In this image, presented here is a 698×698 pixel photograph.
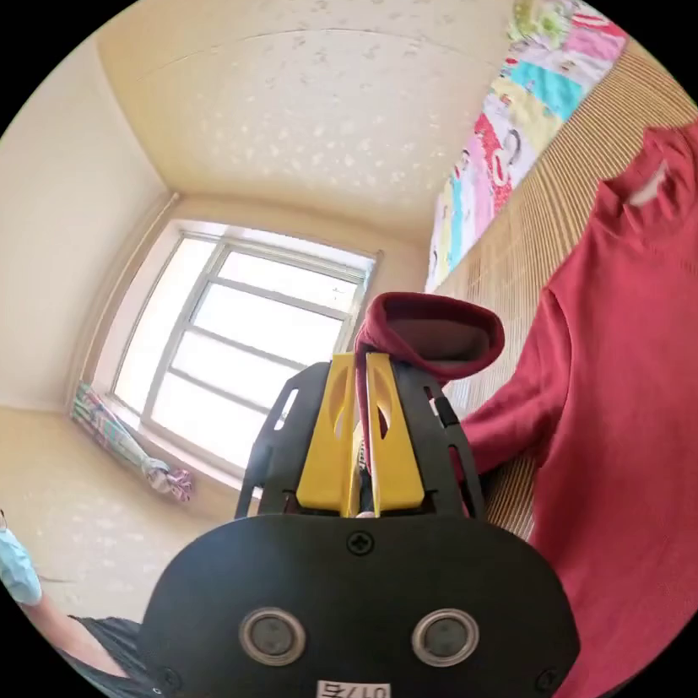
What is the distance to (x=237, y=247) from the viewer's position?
199.5 centimetres

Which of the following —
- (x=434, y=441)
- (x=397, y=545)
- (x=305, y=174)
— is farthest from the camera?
(x=305, y=174)

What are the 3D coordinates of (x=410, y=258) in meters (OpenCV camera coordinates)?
(0.464, -0.693, 1.710)

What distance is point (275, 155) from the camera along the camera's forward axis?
1307 millimetres

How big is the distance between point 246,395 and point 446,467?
180.3 cm

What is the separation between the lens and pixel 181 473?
4.688 ft

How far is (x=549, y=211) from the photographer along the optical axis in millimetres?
301

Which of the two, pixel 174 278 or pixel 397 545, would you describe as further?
pixel 174 278

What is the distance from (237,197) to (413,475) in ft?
8.071

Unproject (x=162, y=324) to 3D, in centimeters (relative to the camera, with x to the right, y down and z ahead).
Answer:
(-168.4, -23.7, 176.8)

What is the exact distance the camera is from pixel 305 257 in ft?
6.232

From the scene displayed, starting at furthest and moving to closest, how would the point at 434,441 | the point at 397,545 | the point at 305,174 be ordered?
the point at 305,174, the point at 434,441, the point at 397,545

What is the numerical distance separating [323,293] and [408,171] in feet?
3.601

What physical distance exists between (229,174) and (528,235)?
2172 millimetres

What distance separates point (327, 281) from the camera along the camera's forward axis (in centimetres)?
192.2

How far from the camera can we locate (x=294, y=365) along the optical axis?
168.2 cm

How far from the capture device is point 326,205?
5.475 feet

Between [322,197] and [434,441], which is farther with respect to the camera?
[322,197]

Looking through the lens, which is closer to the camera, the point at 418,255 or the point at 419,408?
the point at 419,408

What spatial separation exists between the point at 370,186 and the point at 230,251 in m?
1.419

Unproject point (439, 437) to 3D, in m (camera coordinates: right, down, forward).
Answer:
(0.030, 0.029, 0.072)

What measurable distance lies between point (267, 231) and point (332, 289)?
73.3 cm

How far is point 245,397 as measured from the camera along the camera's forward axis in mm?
1646
